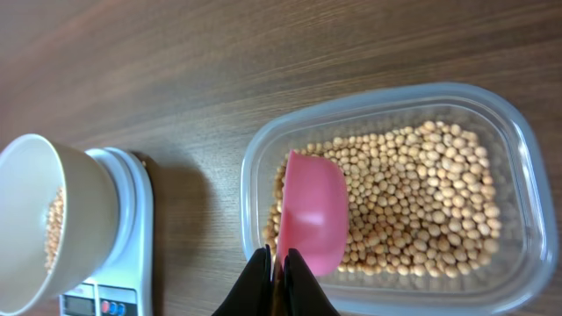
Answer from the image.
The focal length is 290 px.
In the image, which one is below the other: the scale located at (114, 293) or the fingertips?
the scale located at (114, 293)

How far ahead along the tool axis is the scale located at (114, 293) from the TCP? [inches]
5.8

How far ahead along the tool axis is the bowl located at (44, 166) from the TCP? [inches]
8.5

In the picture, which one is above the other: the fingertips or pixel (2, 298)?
the fingertips

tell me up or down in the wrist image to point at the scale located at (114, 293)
down

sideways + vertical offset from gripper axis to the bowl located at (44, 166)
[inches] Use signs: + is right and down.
(-10.7, 2.9)

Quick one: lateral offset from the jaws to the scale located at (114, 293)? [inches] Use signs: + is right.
-7.1

